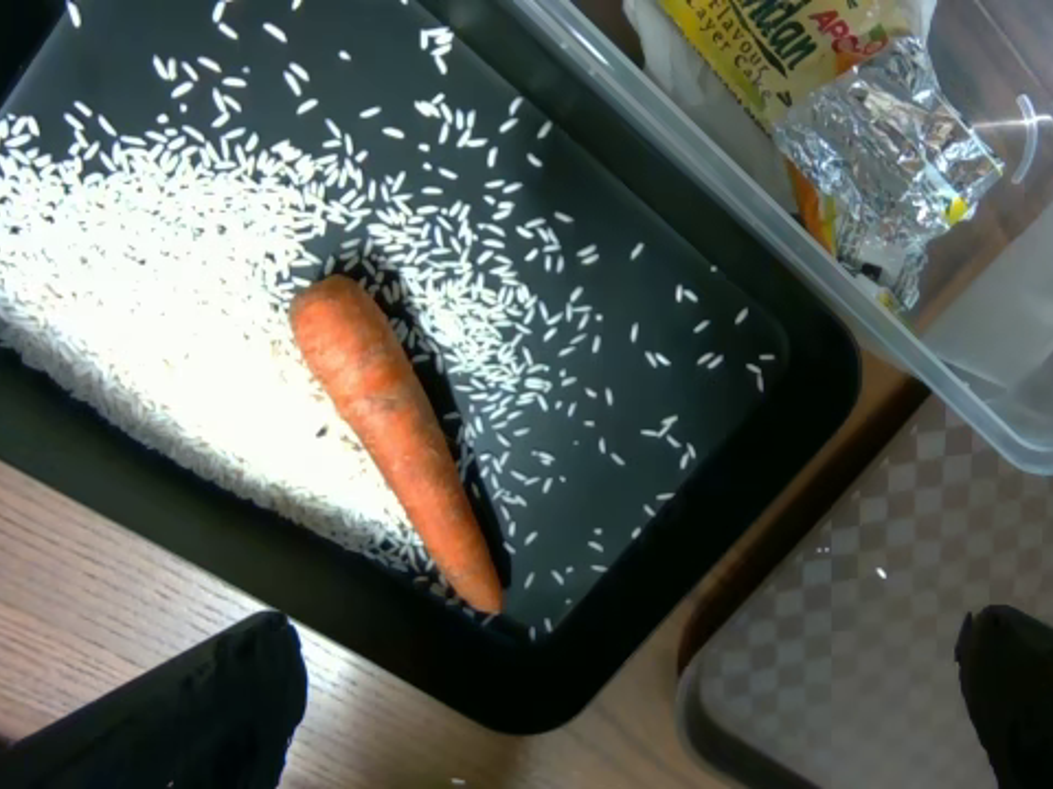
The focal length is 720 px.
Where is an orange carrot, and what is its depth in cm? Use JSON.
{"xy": [345, 338], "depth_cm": 21.8}
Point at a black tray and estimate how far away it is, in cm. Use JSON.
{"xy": [521, 682], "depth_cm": 28.3}
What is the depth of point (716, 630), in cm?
30.6
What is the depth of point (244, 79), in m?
0.22
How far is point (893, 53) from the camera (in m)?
0.21
